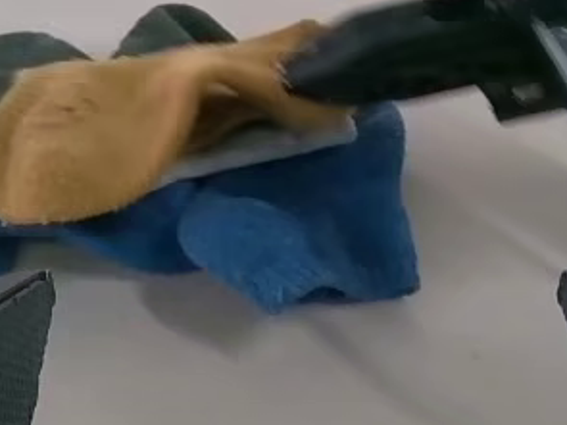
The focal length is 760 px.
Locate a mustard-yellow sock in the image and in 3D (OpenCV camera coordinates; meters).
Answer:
(129, 124), at (-0.056, -0.032, 0.276)

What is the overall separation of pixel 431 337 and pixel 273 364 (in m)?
0.056

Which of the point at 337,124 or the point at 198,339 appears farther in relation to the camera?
the point at 337,124

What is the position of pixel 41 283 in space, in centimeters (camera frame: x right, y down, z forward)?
(-3.2, 0.9, 9.8)

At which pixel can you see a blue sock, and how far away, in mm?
(287, 231), 268 mm

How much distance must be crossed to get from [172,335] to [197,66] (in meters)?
0.101

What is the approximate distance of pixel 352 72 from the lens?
0.273 meters

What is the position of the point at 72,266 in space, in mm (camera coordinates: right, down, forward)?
(-78, 20, 277)

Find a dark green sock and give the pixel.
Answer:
[0,72]

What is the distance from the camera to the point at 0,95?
1.179ft

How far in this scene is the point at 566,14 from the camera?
9.87 inches

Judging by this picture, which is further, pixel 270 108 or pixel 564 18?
pixel 270 108

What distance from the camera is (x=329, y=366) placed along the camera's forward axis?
0.247 metres

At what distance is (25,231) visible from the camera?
0.896 ft

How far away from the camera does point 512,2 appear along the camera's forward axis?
0.252 meters

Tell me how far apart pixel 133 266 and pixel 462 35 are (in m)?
0.139

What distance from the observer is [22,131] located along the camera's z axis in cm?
26.3

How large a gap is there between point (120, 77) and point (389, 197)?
0.372ft

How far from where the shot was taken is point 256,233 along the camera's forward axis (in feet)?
0.855
